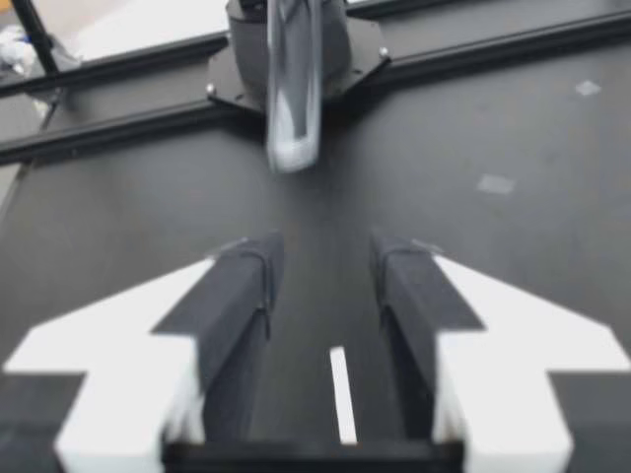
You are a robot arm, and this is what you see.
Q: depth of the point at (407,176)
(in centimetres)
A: 56.0 centimetres, roughly.
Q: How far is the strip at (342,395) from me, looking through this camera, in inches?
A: Around 15.7 inches.
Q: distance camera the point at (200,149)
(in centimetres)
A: The camera is 66.1 centimetres from the point at (200,149).
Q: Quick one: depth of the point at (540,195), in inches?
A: 20.0 inches.
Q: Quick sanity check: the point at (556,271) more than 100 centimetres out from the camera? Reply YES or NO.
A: NO
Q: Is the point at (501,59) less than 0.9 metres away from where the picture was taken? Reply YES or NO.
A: YES
